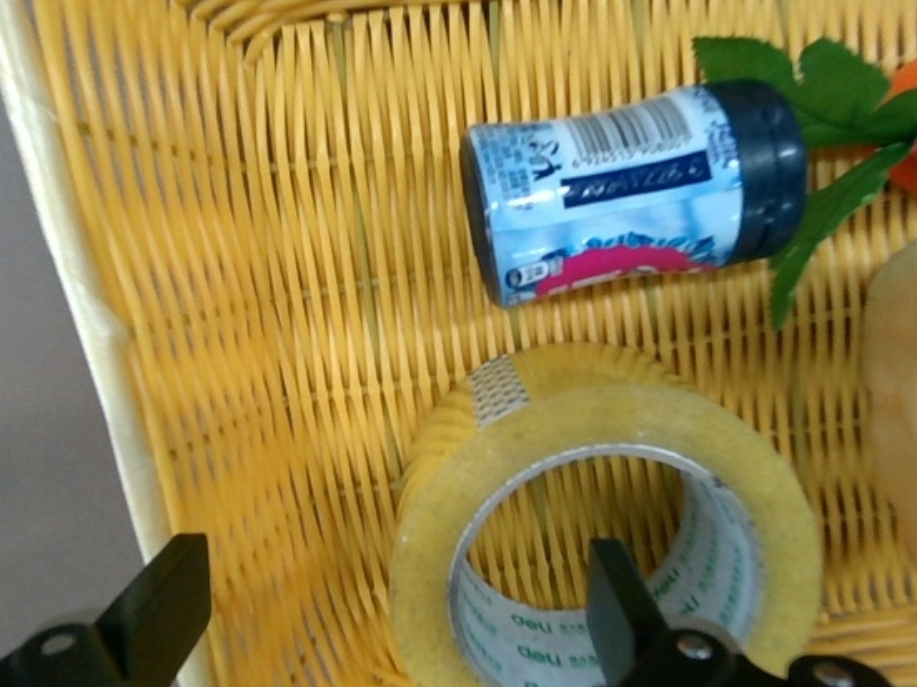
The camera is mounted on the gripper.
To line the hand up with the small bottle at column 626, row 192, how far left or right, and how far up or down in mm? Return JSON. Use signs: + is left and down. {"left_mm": -52, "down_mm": -90}
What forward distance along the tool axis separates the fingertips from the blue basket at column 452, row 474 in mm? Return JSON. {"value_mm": null}
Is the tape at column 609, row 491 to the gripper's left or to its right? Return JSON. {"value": "right"}
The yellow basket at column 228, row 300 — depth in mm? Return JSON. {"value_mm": 182}
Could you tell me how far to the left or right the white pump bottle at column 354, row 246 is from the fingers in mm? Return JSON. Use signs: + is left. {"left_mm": null}
